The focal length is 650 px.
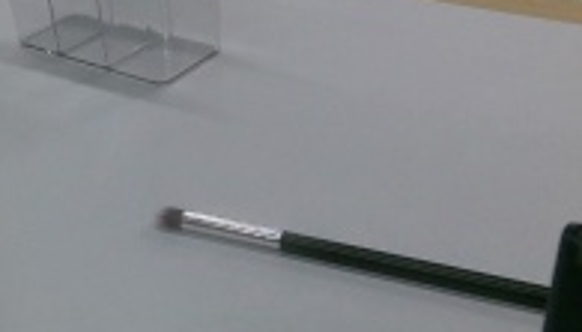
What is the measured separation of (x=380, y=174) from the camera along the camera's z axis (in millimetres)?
294

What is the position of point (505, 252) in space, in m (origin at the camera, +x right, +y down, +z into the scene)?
(0.077, 0.032, 0.254)

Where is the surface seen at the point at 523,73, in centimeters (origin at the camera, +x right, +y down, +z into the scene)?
(12.0, -4.8, 37.6)

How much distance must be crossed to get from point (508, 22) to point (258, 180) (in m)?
0.227

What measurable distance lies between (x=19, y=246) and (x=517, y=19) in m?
0.335

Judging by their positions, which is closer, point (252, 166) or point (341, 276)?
point (341, 276)

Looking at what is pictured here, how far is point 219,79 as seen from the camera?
36.7cm

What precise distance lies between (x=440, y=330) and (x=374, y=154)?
0.344ft

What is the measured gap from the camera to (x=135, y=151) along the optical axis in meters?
0.306

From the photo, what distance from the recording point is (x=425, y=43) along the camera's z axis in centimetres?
40.8

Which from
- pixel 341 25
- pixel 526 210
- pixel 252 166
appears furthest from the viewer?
pixel 341 25

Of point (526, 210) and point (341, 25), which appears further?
point (341, 25)

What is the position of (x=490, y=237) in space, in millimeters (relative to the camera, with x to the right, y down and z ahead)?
(73, 27, 261)

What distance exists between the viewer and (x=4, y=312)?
0.216 meters

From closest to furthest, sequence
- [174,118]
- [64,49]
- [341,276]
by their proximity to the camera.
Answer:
1. [341,276]
2. [174,118]
3. [64,49]

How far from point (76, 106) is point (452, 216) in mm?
198

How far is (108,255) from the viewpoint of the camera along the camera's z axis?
24.4cm

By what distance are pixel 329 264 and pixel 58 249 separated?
0.105 m

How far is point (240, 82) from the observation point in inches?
14.39

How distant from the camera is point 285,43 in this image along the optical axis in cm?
40.8

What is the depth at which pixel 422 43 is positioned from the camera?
40.8 cm

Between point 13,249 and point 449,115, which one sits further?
point 449,115

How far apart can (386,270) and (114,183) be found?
4.83 inches
